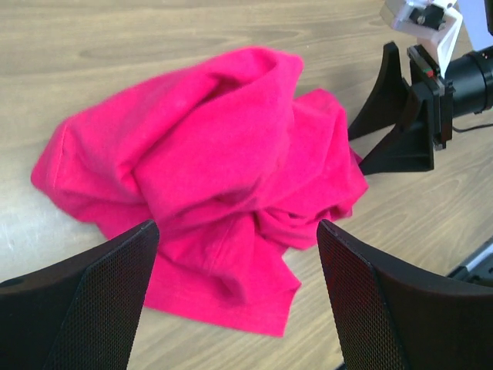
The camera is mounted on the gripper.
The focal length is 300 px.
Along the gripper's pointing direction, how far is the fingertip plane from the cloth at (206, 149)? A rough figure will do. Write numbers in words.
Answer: Seven centimetres.
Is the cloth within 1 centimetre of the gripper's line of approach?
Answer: No.
